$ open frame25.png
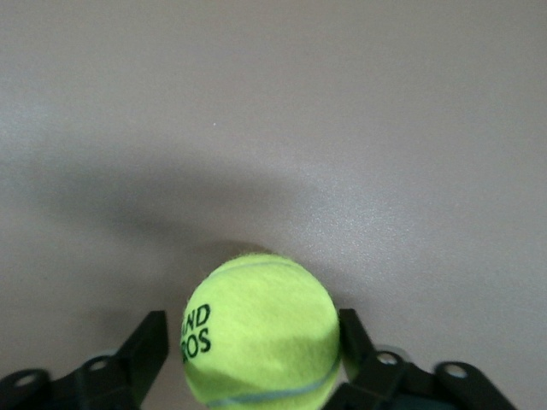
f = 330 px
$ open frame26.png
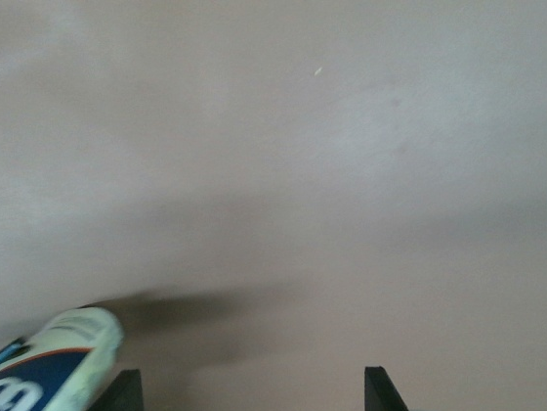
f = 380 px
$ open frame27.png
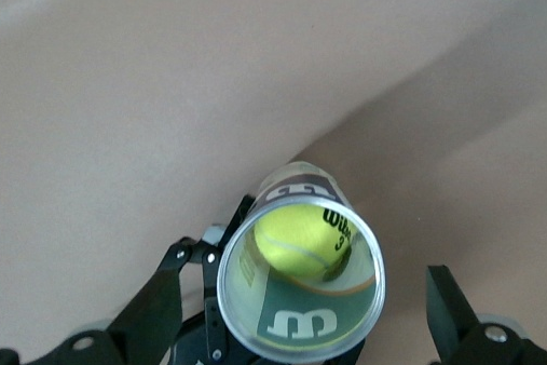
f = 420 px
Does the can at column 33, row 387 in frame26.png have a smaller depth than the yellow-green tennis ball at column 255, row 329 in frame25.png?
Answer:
no
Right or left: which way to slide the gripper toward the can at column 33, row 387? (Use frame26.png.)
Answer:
left
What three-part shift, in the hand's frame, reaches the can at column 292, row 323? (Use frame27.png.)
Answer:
1.0 centimeters to the left, 5.3 centimeters down, 5.0 centimeters forward
